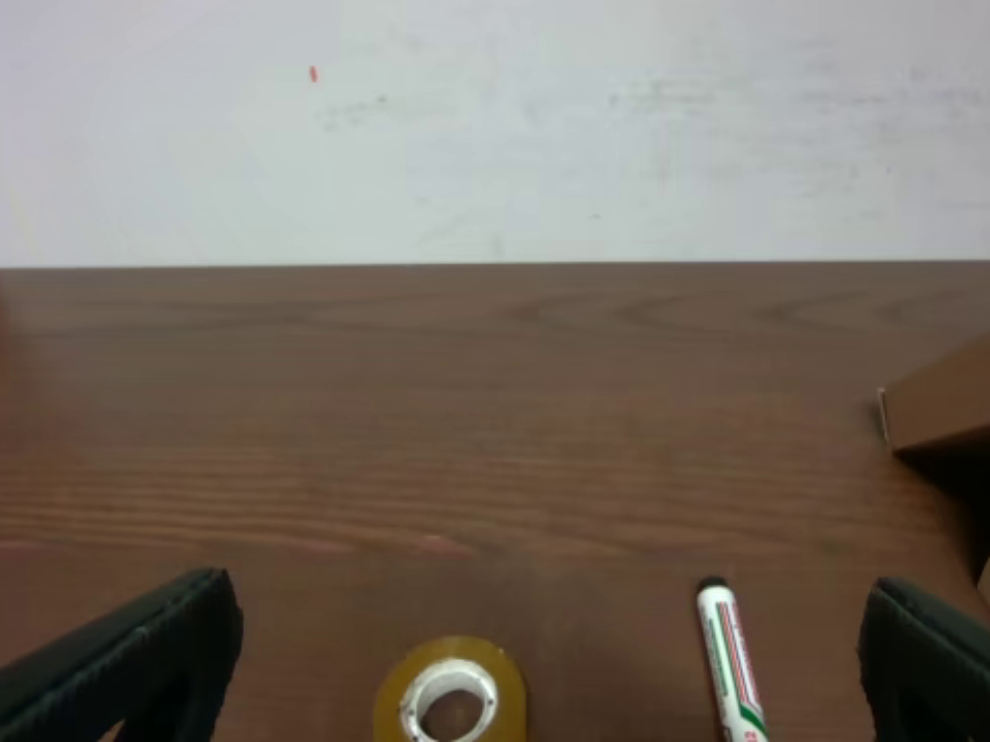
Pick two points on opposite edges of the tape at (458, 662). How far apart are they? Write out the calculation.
Real span ~ 5.3 cm
Edge pixels: (380, 689), (524, 689)
Span in pixels = 524 - 380 = 144 px
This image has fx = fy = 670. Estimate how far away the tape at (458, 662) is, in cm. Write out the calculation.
Distance = focal length * real span / span in pixels = 670 * 5.3 / 144 = 24.7 cm
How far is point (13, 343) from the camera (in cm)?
51.4
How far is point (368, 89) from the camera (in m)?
0.52
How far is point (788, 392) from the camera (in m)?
0.43
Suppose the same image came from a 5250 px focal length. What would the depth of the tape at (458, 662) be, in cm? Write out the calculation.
Distance = focal length * real span / span in pixels = 5250 * 5.3 / 144 = 193.2 cm
